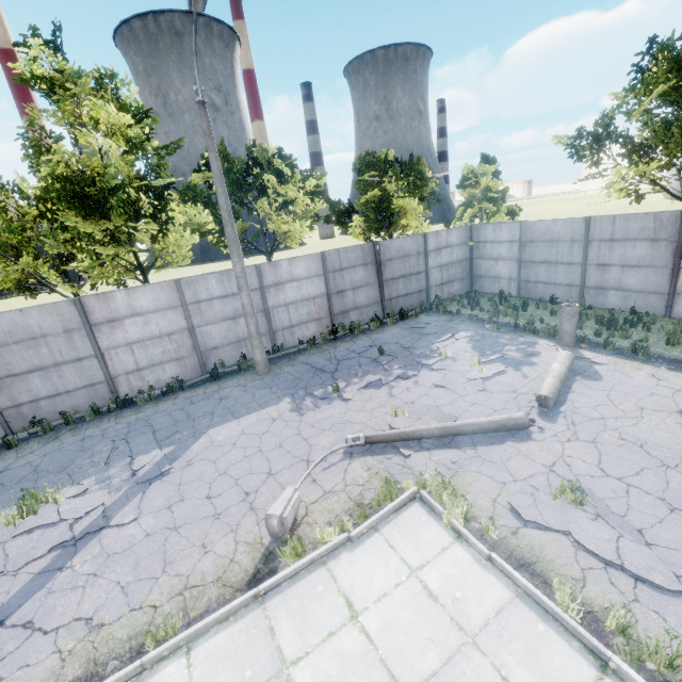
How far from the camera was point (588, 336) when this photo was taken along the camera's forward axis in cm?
1155

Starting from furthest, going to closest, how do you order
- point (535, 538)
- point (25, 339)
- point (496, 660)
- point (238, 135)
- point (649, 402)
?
point (238, 135), point (25, 339), point (649, 402), point (535, 538), point (496, 660)

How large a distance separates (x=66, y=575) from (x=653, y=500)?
9.73 meters

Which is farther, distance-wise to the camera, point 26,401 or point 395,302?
point 395,302

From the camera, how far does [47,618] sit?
5.03m

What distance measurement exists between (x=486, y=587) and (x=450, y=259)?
16.1 metres

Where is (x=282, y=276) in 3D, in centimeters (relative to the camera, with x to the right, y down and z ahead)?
(-235, -261, 1380)

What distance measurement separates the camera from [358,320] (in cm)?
1588

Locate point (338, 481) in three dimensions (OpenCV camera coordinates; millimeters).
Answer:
(-54, 2832, 6891)

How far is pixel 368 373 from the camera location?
11.2 meters

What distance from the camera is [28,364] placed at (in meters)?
10.3

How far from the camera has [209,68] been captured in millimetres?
67125

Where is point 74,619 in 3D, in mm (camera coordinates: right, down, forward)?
(-3887, 4057, 4965)

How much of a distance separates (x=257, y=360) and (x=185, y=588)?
7670 millimetres

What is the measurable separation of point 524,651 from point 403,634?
4.54 feet

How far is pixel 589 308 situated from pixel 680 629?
13001mm

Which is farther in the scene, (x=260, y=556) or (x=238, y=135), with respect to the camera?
(x=238, y=135)

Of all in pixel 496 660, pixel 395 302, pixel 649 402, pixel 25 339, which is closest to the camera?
pixel 496 660

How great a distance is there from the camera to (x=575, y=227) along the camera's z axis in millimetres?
14070

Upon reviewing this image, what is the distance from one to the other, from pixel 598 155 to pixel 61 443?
2146 cm

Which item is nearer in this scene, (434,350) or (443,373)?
(443,373)

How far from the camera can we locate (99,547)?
241 inches

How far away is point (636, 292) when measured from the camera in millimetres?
13008
